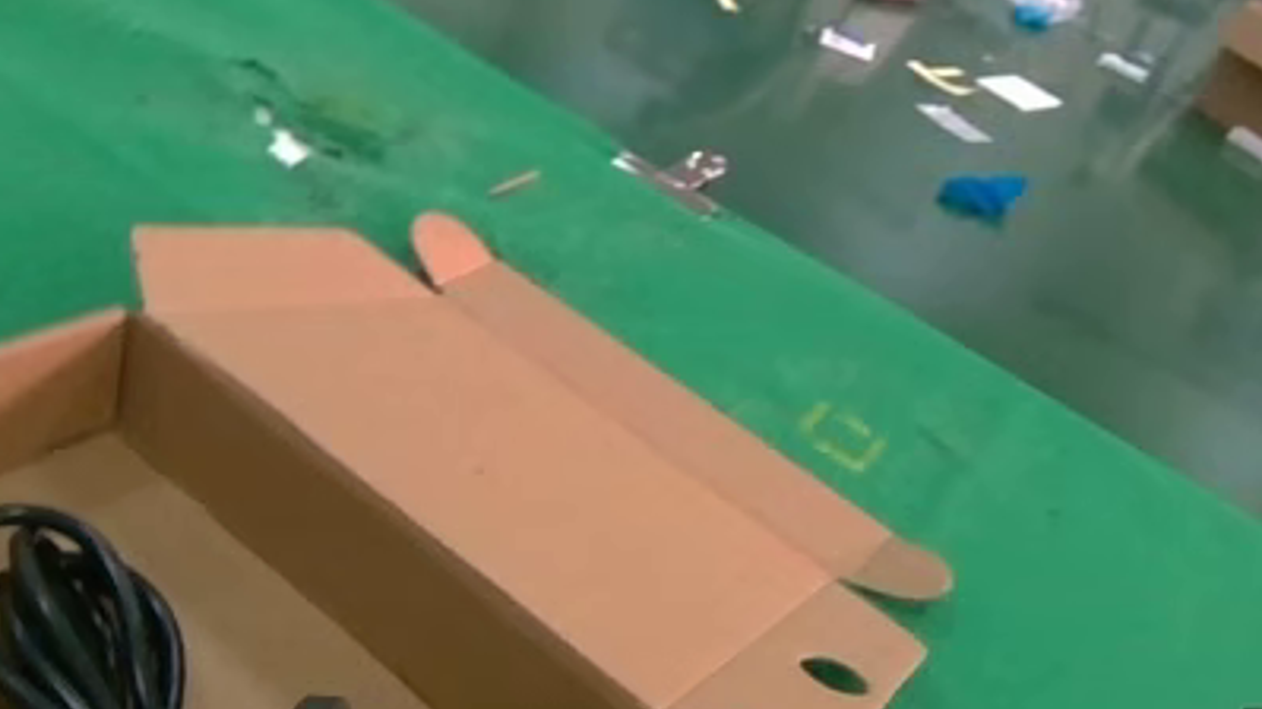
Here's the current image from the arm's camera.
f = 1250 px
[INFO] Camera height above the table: 12.9 inches
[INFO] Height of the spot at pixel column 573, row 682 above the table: 1.6 inches
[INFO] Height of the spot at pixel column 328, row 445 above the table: 1.8 inches
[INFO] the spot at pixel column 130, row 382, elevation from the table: 0.8 inches
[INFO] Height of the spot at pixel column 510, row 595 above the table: 1.9 inches
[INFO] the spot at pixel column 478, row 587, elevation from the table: 1.8 inches
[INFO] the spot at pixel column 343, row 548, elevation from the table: 0.9 inches
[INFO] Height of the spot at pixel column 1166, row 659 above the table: 0.0 inches
